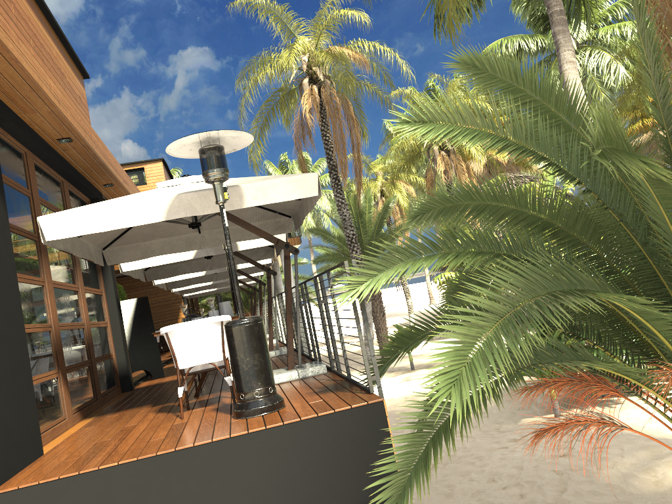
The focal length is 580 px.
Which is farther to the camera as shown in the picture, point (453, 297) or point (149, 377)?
point (149, 377)

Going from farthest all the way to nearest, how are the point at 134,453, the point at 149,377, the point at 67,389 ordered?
the point at 149,377
the point at 67,389
the point at 134,453

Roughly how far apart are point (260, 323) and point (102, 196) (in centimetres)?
542

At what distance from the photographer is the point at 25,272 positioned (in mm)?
5294

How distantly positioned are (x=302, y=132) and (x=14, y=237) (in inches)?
659

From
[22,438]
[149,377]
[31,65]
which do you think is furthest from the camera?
[149,377]

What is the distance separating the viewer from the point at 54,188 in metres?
6.81

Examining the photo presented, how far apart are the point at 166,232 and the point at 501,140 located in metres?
4.60

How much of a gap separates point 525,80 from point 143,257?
4.89m

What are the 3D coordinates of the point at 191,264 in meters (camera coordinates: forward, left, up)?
(10.58, 2.63, -0.42)

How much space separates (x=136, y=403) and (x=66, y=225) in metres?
2.73

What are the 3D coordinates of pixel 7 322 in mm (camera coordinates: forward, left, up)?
(4271, 2411, -599)

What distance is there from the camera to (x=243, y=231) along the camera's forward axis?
7.45 metres

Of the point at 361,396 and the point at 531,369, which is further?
the point at 361,396

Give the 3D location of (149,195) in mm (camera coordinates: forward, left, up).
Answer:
(5287, 1691, 409)

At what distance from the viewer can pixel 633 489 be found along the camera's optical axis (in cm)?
598

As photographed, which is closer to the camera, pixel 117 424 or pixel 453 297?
pixel 117 424

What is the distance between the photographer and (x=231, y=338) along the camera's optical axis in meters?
4.39

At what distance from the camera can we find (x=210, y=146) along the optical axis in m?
4.56

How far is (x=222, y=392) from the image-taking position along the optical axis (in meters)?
6.12

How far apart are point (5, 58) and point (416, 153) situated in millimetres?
18855

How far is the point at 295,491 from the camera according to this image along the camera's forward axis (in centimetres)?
383

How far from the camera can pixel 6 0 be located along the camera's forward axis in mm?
5680
